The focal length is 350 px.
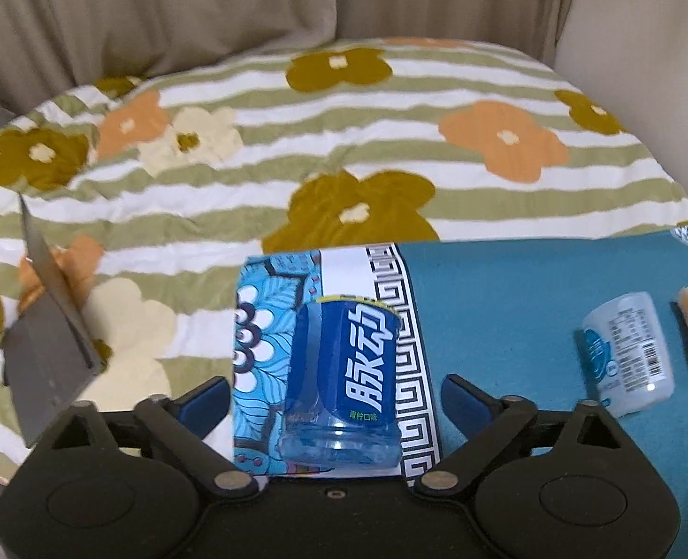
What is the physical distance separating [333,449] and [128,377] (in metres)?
0.384

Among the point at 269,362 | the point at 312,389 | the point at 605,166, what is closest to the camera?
the point at 312,389

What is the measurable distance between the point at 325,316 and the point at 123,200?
607 mm

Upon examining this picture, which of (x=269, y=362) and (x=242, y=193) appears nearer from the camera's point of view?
(x=269, y=362)

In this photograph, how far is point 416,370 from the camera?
215 millimetres

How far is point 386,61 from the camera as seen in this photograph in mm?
756

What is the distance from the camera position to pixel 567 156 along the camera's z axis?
0.597m

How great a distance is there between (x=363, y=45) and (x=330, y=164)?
520 millimetres

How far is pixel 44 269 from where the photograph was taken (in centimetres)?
33.1

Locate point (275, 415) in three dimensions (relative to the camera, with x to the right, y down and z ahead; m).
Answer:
(-0.042, 0.083, 0.202)

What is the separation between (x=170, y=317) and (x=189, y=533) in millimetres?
463

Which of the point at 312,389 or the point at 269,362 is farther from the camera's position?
the point at 269,362

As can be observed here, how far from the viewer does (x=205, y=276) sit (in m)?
0.478

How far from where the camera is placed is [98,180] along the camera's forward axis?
61.8 cm

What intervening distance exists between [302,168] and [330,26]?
1.870ft

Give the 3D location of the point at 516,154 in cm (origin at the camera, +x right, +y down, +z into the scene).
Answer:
(33.7, -24.9, 59.9)

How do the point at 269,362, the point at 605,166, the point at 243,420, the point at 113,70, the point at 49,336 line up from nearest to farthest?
the point at 243,420, the point at 269,362, the point at 49,336, the point at 605,166, the point at 113,70

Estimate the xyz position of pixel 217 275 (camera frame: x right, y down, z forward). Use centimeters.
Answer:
(-18.0, -0.7, 47.5)

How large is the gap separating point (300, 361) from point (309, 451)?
45mm

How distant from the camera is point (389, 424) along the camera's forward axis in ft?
0.498

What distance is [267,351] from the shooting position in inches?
8.84

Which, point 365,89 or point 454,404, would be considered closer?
point 454,404

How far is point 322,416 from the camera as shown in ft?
0.486
